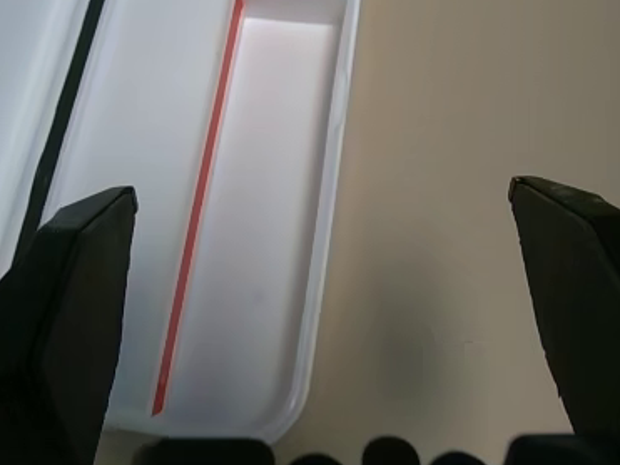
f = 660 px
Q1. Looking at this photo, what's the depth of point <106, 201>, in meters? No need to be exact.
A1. 0.11

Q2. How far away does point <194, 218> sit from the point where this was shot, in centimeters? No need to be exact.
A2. 19

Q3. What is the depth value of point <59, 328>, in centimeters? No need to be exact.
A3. 8

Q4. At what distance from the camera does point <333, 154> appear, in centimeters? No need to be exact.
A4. 20

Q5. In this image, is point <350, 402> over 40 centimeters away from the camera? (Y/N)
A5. N

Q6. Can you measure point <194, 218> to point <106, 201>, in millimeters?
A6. 83

